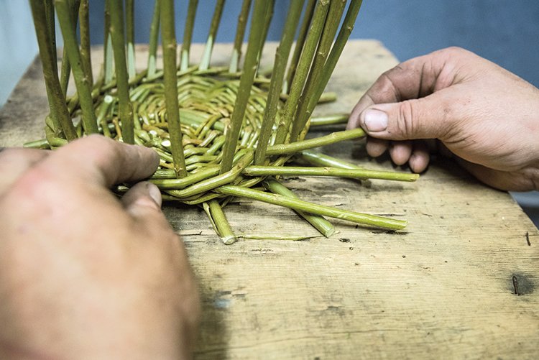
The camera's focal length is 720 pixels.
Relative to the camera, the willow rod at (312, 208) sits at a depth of 15.3in.
